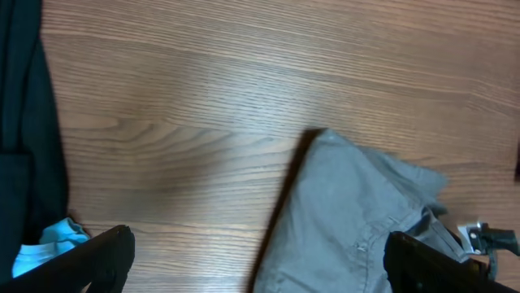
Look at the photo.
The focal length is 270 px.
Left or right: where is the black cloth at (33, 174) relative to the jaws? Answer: Left.
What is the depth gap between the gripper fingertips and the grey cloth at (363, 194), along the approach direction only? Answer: 23.1 centimeters.
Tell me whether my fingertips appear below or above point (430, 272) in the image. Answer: Above.
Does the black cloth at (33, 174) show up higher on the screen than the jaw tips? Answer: Yes.
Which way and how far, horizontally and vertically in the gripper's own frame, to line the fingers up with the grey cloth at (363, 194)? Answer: 14.4 centimeters right and 14.9 centimeters down.
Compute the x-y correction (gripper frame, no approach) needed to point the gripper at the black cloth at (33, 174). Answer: 23.7 centimeters left and 7.3 centimeters down.
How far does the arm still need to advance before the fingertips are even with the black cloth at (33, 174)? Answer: 16.1 centimeters.
